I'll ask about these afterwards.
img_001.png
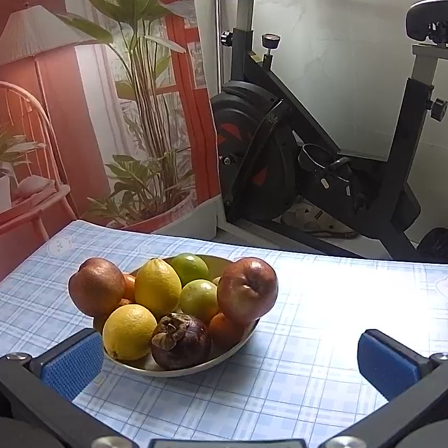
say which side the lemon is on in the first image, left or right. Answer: left
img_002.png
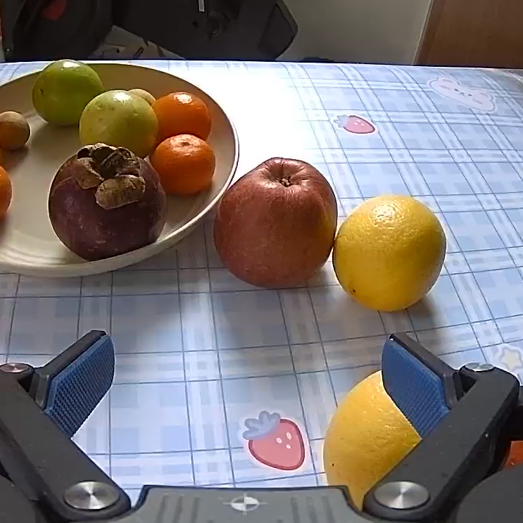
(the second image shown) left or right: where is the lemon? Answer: right
